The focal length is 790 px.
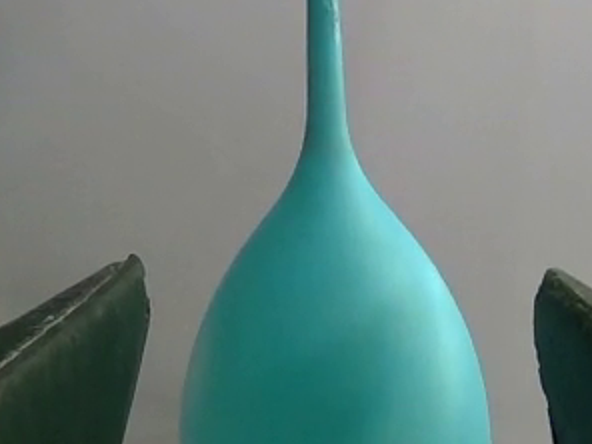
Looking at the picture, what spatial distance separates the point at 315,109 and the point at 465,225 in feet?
2.05

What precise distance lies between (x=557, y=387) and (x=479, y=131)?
25.21 inches

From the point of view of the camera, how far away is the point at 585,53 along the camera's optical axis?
0.70m

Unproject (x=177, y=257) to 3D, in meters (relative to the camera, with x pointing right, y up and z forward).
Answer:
(-0.122, -0.035, 0.827)

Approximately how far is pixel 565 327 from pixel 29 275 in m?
0.80

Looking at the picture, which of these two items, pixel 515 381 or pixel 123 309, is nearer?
pixel 123 309

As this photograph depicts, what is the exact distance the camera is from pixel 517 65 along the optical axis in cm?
71.5

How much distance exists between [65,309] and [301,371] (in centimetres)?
6.6

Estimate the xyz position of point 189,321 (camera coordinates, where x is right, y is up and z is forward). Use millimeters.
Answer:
(-113, -104, 852)

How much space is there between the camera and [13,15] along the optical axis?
2.482 feet

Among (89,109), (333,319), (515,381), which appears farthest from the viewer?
(515,381)

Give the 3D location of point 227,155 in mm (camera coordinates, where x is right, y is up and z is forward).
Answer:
(-67, 67, 782)

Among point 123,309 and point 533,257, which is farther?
point 533,257

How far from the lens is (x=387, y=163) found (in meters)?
0.76

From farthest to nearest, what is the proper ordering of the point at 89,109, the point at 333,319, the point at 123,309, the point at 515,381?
the point at 515,381 > the point at 89,109 > the point at 333,319 > the point at 123,309

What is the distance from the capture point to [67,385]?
4.32 inches

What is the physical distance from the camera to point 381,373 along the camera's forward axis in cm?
16.7

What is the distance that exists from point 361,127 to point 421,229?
0.12m

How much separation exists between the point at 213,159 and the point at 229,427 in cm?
61.9

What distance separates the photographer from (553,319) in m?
0.13

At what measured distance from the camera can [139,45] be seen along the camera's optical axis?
0.75 meters

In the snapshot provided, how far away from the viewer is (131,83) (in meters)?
0.77

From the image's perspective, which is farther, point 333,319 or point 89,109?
point 89,109
